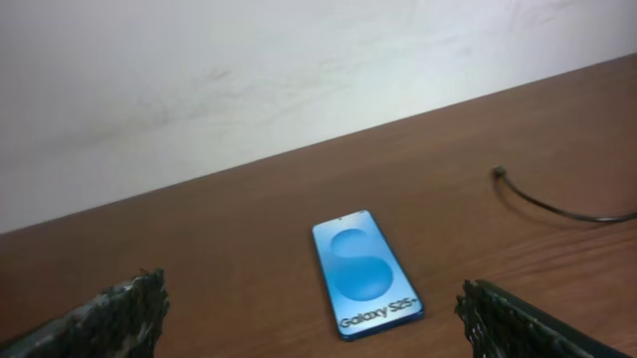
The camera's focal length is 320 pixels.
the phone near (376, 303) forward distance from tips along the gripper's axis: 13.6 cm
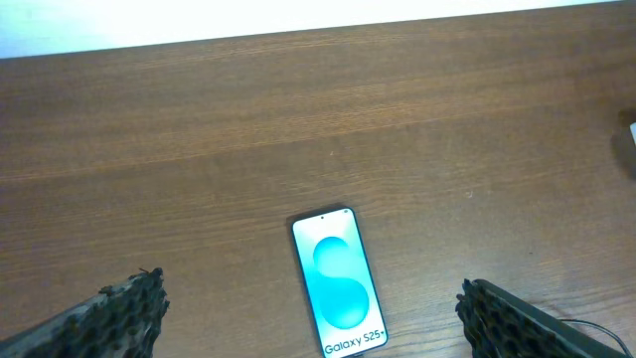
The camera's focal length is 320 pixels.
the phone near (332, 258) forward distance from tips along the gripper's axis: 21.9 cm
